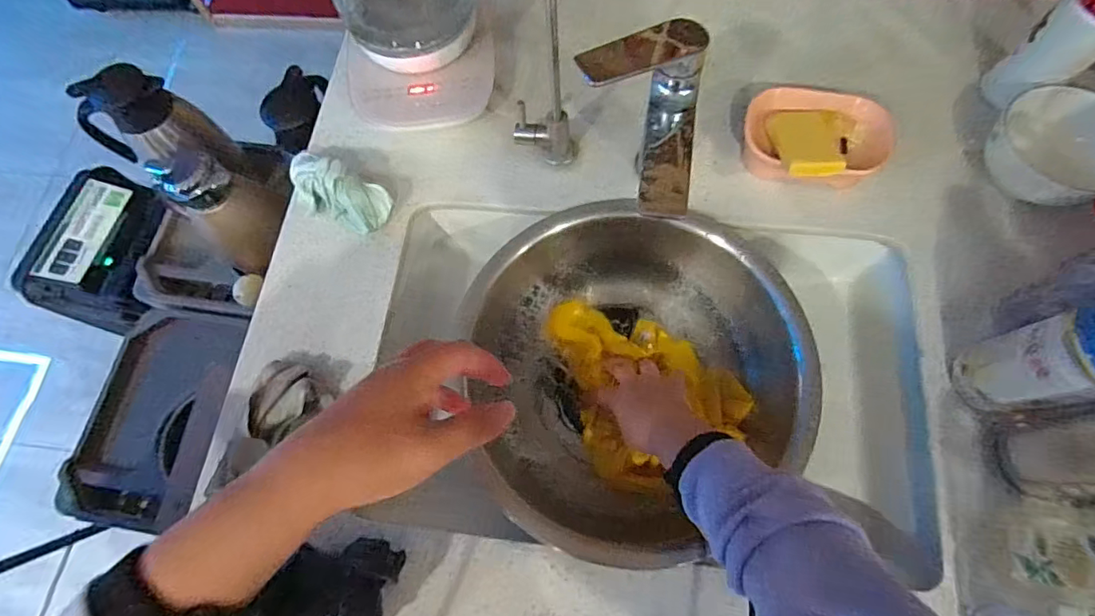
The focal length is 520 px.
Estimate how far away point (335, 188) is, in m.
0.542
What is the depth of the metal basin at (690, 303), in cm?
55.3
